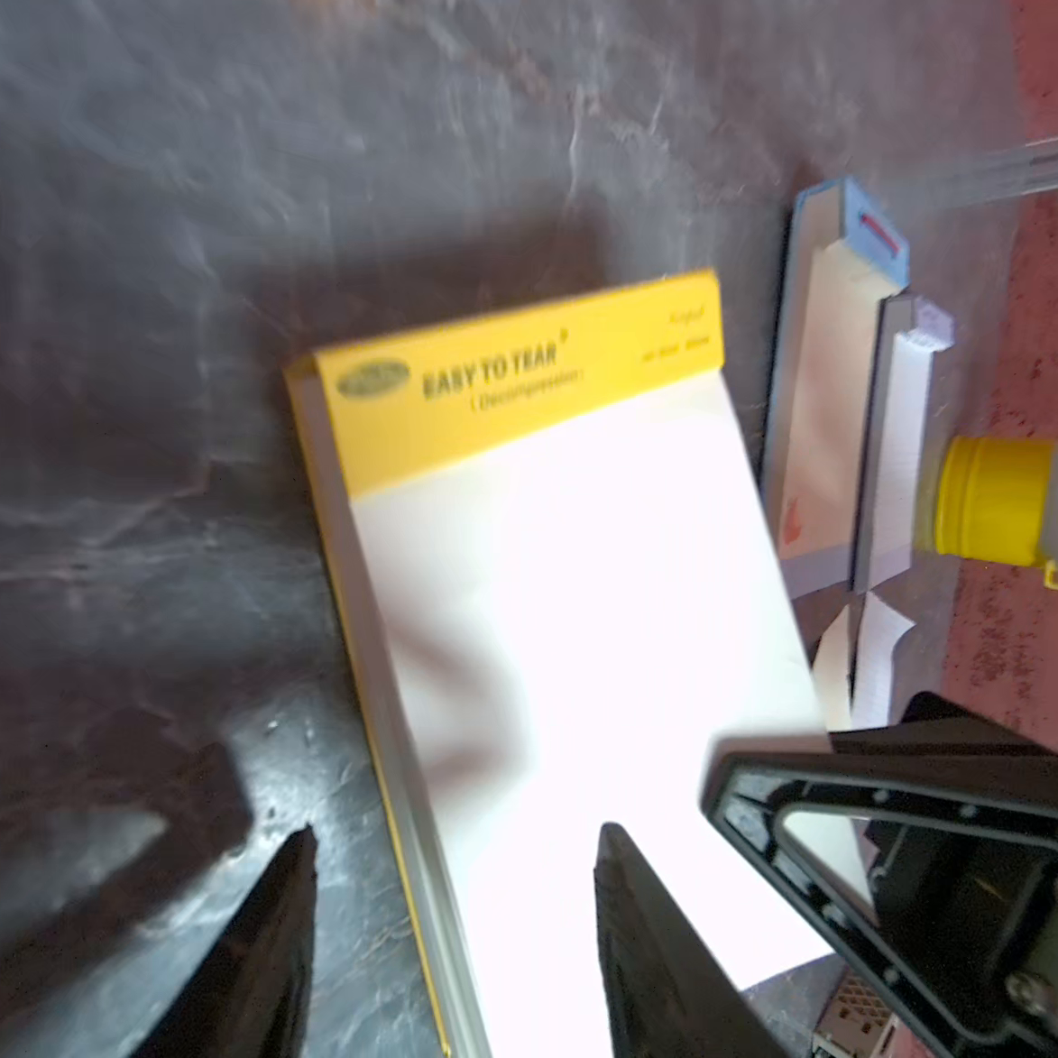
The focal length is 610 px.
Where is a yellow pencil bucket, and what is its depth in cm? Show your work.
Pixel: (995, 477)
Endpoints: (989, 561), (996, 438)
Apparent size = sqrt((996 - 989)^2 + (561 - 438)^2) = 123 px
Real size ≈ 8.8 cm
Distance = focal length * real size / apparent size = 610 * 8.8 / 123 = 43.6 cm
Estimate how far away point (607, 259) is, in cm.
15.1
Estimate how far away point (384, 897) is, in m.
0.123
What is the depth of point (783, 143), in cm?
21.4
